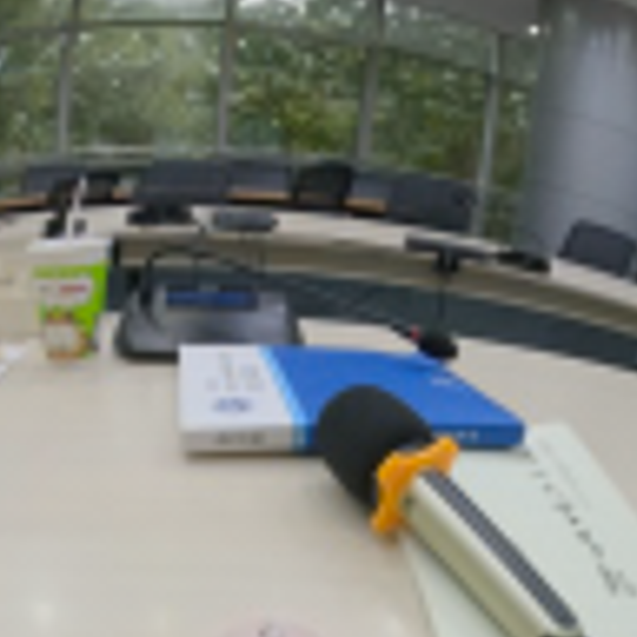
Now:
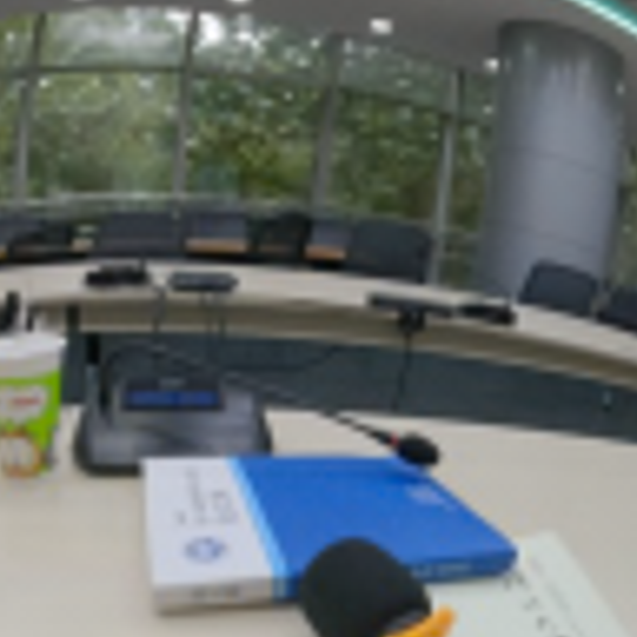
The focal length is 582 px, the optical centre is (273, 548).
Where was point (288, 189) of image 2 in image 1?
[332, 145]
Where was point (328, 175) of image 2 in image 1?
[371, 133]
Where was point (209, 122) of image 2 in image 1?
[251, 78]
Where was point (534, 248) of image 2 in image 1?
[574, 209]
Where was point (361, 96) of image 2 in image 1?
[407, 56]
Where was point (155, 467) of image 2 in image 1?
[191, 351]
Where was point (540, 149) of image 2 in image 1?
[581, 114]
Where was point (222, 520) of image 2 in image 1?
[249, 387]
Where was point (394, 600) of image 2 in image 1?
[401, 430]
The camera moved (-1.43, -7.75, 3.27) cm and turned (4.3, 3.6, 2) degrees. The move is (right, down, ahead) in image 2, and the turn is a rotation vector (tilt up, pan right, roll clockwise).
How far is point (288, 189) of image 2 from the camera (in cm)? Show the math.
Same point in image 1: (332, 145)
Lens distortion: too large to triangulate
Depth ≈ 445.0 cm
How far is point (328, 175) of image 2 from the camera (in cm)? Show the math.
Same point in image 1: (371, 133)
Lens distortion: too large to triangulate
Depth ≈ 443.0 cm
